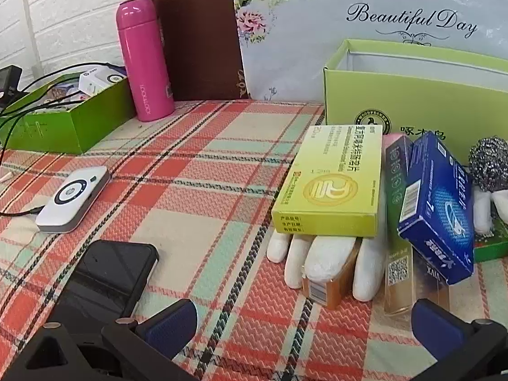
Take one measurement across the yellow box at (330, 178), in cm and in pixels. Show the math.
Real span ~ 6.5 cm
Edge pixels: (286, 177), (379, 181)
Apparent span = sqrt((379 - 286)**2 + (181 - 177)**2) = 93 px
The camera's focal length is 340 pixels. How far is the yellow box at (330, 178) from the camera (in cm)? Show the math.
Distance from the camera = focal length * real span / apparent span = 340 * 6.5 / 93 = 23.8 cm
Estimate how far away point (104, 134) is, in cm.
43.2
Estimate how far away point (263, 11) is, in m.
0.396
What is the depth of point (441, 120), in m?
0.293
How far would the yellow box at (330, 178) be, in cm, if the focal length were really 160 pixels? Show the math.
Distance from the camera = focal length * real span / apparent span = 160 * 6.5 / 93 = 11.2 cm
